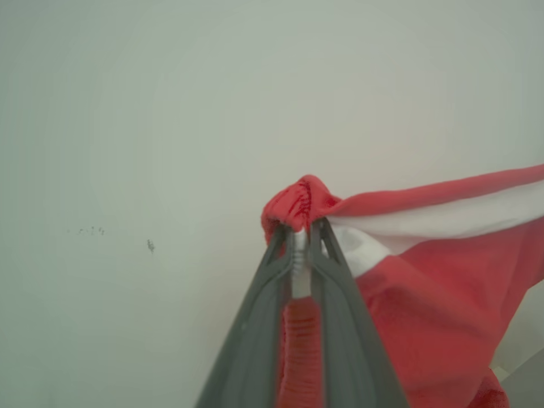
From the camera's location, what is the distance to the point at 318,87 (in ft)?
0.697

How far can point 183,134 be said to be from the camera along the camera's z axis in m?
0.187

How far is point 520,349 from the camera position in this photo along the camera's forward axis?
1.456 feet

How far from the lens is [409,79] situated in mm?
242

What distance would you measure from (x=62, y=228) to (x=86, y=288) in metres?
0.042

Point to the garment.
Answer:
(445,284)

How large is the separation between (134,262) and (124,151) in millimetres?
74

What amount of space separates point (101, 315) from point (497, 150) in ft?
1.413

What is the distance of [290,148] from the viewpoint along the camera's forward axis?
21.4cm

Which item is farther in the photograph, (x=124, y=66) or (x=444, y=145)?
(x=444, y=145)

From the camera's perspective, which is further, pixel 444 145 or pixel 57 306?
pixel 444 145

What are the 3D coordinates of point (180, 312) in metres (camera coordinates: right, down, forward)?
(-0.067, 0.080, 0.212)

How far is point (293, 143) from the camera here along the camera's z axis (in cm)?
21.4

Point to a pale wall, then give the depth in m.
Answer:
[105, 142], 0.173 m

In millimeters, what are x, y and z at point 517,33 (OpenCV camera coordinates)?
(298, -209, 292)

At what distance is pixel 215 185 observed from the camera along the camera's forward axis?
0.658ft

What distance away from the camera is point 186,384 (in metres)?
0.226

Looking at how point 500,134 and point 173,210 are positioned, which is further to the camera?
point 500,134

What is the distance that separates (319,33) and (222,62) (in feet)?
0.262
